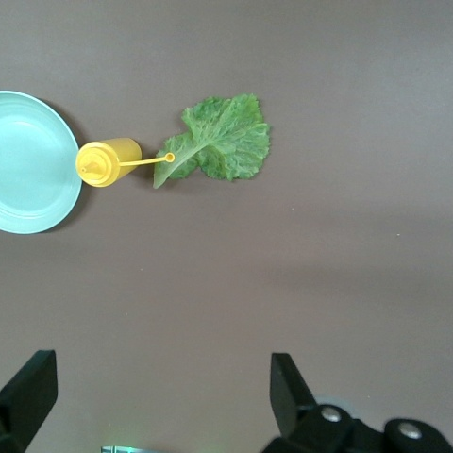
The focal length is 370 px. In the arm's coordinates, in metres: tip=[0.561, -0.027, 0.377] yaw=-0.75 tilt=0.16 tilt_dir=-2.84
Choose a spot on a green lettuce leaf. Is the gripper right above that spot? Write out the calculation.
Green lettuce leaf: at (225, 142)
Going straight down, the gripper lands at: (201, 203)
Offset right in the picture ~ 0.032 m
Offset up in the picture ~ 0.087 m
Picture right, in the arm's axes = (cos(yaw), sin(yaw)) = (cos(-0.75), sin(-0.75)) = (0.732, -0.682)
Picture up, in the arm's axes = (-sin(yaw), cos(yaw)) = (0.682, 0.732)
Move = offset right * picture right + offset up * picture up = 0.032 * (0.732, -0.682) + 0.087 * (0.682, 0.732) = (0.083, 0.042) m
New position = tip + move = (0.561, -0.027) + (0.083, 0.042) = (0.644, 0.015) m
Distance to move = sqrt(0.083**2 + 0.042**2) = 0.093 m
Lined up (within 0.02 m)? 0.093 >= 0.02, so no
